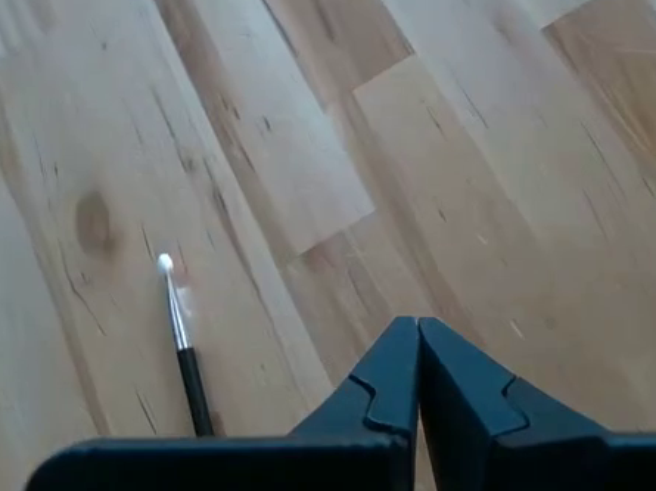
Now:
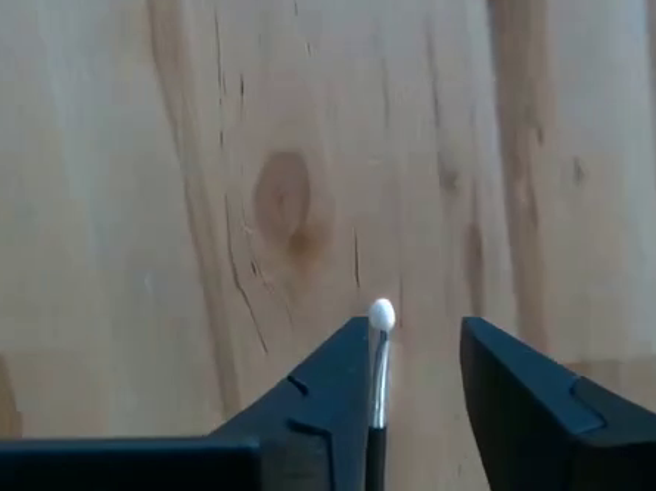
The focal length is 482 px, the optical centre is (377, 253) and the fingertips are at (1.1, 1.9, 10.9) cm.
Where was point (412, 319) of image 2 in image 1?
[191, 262]
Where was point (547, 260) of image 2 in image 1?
[268, 186]
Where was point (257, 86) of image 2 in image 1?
[64, 164]
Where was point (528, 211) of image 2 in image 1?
[244, 161]
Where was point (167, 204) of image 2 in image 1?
[23, 258]
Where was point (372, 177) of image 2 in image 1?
[141, 185]
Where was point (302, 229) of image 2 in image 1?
[109, 235]
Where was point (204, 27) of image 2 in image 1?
[28, 144]
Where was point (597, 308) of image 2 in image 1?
[313, 202]
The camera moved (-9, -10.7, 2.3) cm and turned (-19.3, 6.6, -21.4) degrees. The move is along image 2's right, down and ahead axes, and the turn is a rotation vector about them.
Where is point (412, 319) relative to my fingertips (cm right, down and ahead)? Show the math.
Same point in image 1: (191, 262)
Lens distortion: small
Without the rotation = (191, 262) rotated by (19.3, -6.6, 21.4) degrees = (150, 2)
Disparity in y = 2 - 319 = -317 px
Pixels from centre = 2 - 253 = -251 px
Depth = (focal length × move down - pixels from centre × move ahead) / disparity = (482 × (-10.7) - (-251) × 2.3) / (-317) = (-5157.4 - (-577.3)) / (-317) = -4580.1 / (-317) = 14.4 cm
Right of the camera = (x - centre x) × depth / focal length = (412 - 377) × 14.4 / 482 = 1.0 cm
Down from the camera = (y - centre y) × depth / focal length = (319 - 253) × 14.4 / 482 = 2.0 cm
From the fingertips = (right, down, depth) - fingertips = (1.0, 2.0, 14.4) - (1.1, 1.9, 10.9) = (-0.1, 0.1, 3.5) cm
Would the fingertips close on that exact spot? no
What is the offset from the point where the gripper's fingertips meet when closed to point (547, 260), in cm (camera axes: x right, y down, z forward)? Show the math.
Same point in image 1: (268, 186)
Lens distortion: small
Without the rotation = (268, 186) rotated by (19.3, -6.6, 21.4) degrees = (261, -51)
Disparity in y = -51 - 260 = -311 px
Pixels from centre = -51 - 253 = -304 px
Depth = (focal length × move down - pixels from centre × move ahead) / disparity = (482 × (-10.7) - (-304) × 2.3) / (-311) = (-5157.4 - (-699.2)) / (-311) = -4458.2 / (-311) = 14.3 cm
Right of the camera = (x - centre x) × depth / focal length = (547 - 377) × 14.3 / 482 = 5.0 cm
Down from the camera = (y - centre y) × depth / focal length = (260 - 253) × 14.3 / 482 = 0.2 cm
From the fingertips = (right, down, depth) - fingertips = (5.0, 0.2, 14.3) - (1.1, 1.9, 10.9) = (3.9, -1.7, 3.4) cm
Would the fingertips close on that exact spot? no
